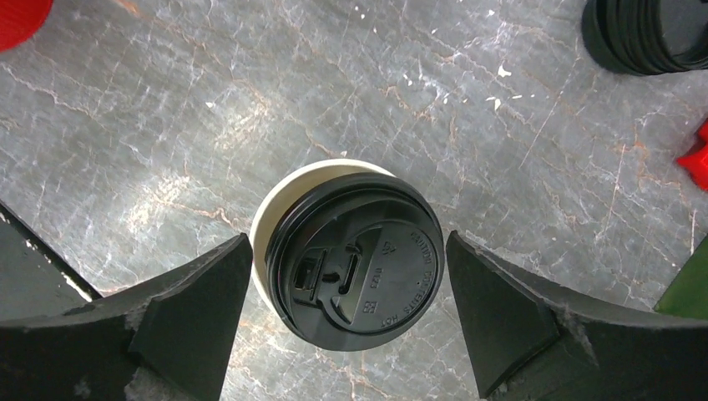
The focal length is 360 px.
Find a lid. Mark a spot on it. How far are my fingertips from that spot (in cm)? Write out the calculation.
Where the fingertips would meet: at (348, 242), depth ~ 15.0 cm
Lid: at (355, 261), depth ~ 15.8 cm
Ahead = object depth - fingertip depth = 15.8 - 15.0 = 0.8 cm
Right of the fingertips ~ 0.3 cm
Down from the fingertips ~ 0.9 cm
Total distance = sqrt(ahead**2 + right**2 + down**2) = sqrt(0.8**2 + 0.3**2 + 0.9**2) = 1.2 cm
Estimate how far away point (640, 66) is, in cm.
26.0
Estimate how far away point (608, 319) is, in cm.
6.3
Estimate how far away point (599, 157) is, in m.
0.30
